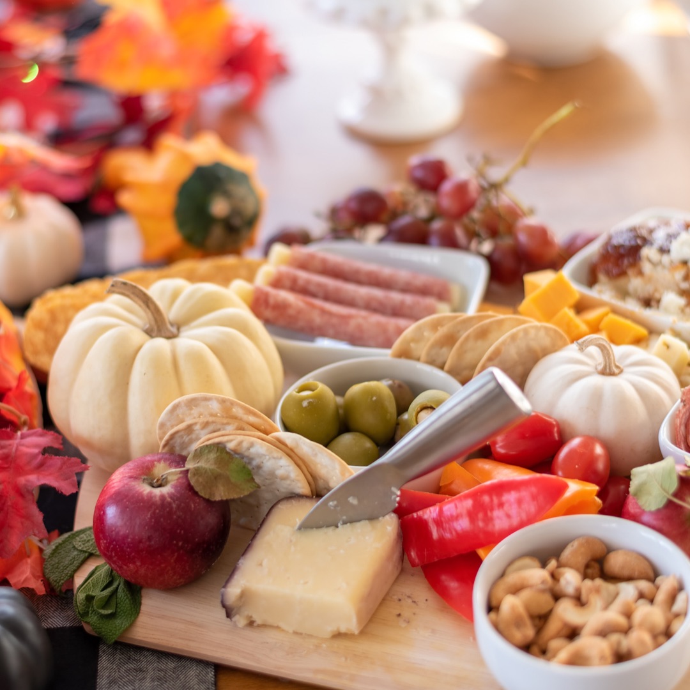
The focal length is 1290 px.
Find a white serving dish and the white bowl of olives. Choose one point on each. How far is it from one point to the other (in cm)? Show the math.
White serving dish: at (394, 257), depth ≈ 69.0 cm
White bowl of olives: at (365, 406), depth ≈ 55.8 cm
Difference across the image ≈ 7.6 cm
Depth difference = 69.0 − 55.8 = 13.2 cm
Straight-line distance = √(difference across the image² + depth difference²) = √(7.6² + 13.2²) = 15.2 cm
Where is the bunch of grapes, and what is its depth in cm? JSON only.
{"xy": [453, 215], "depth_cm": 70.1}
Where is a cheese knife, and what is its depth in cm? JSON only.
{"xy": [425, 450], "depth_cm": 49.7}
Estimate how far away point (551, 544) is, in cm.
49.5
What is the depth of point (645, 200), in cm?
80.5
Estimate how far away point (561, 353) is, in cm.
56.9
